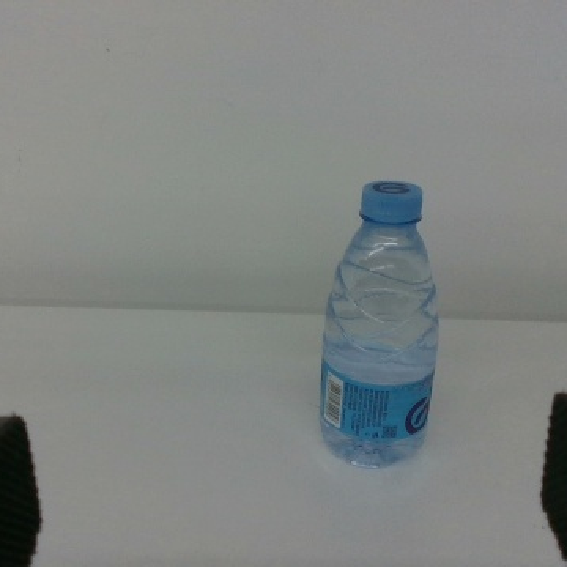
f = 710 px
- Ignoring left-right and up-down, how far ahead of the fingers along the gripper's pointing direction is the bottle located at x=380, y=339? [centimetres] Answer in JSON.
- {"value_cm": 23.8}
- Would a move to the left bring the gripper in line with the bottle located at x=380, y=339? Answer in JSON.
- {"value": false}
